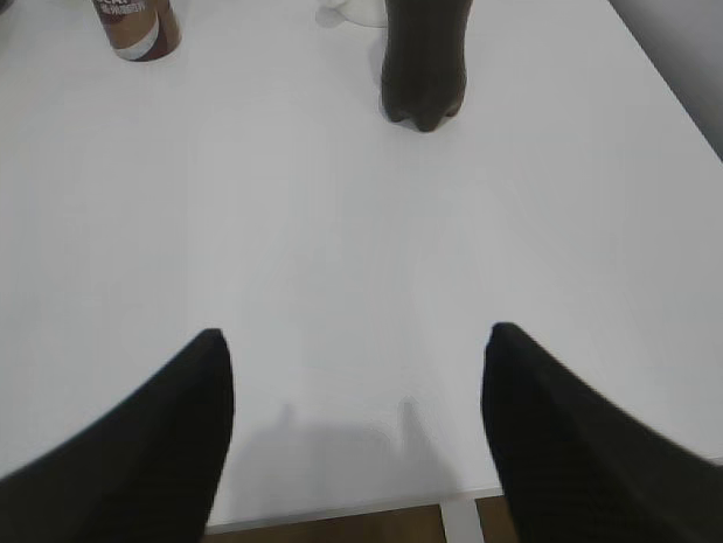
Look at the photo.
Please report how much more distance separates the camera from the point at <466, 117> than from the point at <627, 326>. -> 9.5cm
How much distance separates the camera from the point at <428, 484>? -> 26.8cm
Depth of the point at <303, 50> from the viewer? -> 45.1cm
What depth would a depth sensor at the camera report for the dark bottle at <423, 62>? -> 35.5cm
closest to cam between the point at <97, 282> and the point at <561, 412>? -> The point at <561, 412>
What distance is the point at <248, 346> from the camera at? -> 30.8cm
Say how far the point at <466, 117> is from the dark bottle at <423, 62>. -> 6.4cm
